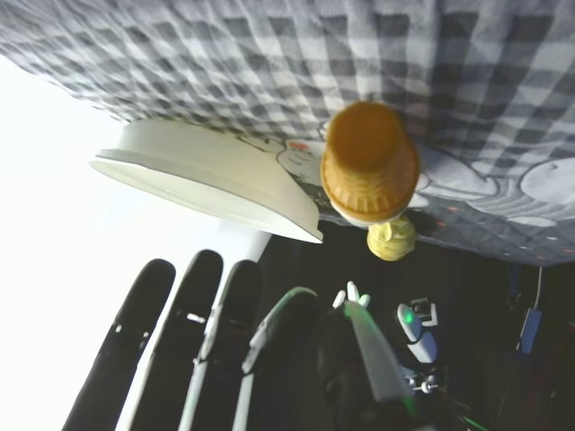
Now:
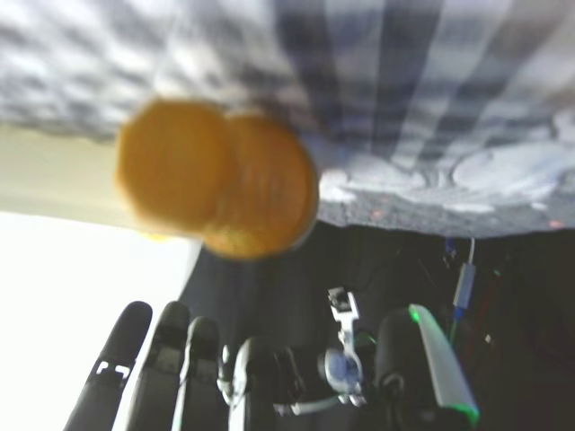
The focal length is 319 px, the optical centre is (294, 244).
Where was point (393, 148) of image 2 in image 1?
[477, 154]
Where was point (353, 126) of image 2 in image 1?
[452, 135]
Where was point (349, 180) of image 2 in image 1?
[428, 185]
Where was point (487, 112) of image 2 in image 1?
[554, 127]
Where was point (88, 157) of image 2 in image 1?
[222, 150]
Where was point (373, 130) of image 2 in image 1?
[465, 138]
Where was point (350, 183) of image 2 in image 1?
[428, 189]
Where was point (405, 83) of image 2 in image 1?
[500, 104]
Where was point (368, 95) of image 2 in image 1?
[472, 112]
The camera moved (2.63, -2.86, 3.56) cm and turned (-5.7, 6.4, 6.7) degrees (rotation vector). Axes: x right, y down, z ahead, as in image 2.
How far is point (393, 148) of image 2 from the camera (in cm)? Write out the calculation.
Match in image 1: (477, 154)
Lens distortion: too large to triangulate
Estimated depth ≈ 9.6 cm
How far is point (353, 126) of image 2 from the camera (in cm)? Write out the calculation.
Match in image 1: (452, 135)
Lens distortion: too large to triangulate
Estimated depth ≈ 8.4 cm
